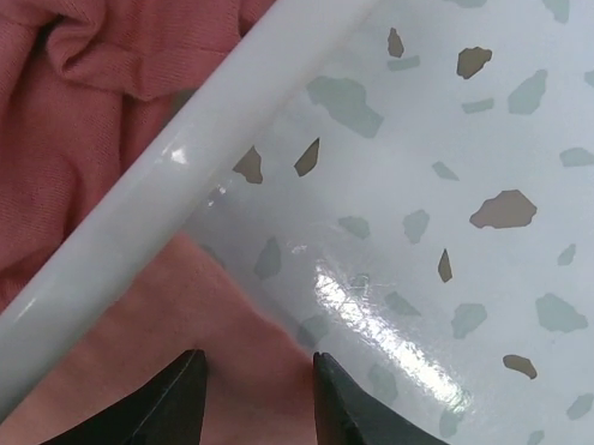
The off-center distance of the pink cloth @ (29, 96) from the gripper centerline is 0.047 m left.
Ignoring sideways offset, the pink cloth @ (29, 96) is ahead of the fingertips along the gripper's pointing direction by 0.018 m.
